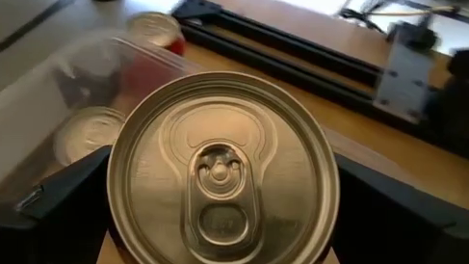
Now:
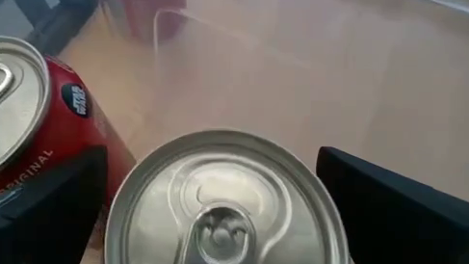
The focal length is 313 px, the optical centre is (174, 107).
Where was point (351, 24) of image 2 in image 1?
hidden
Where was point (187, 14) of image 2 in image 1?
hidden
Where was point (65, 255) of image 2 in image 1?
on the gripper
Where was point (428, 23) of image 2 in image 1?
[343, 140]
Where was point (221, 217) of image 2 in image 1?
moved
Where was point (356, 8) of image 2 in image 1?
hidden
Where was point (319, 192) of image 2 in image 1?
on the gripper
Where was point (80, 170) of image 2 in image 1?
on the gripper
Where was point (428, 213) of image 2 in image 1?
on the gripper
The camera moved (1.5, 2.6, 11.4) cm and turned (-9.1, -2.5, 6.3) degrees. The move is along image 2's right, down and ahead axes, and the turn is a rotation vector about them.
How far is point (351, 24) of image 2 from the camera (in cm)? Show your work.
In image 1: hidden, so can't triangulate
Depth ≈ 25.4 cm
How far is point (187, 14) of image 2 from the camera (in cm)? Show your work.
In image 1: hidden, so can't triangulate
Depth ≈ 27.5 cm
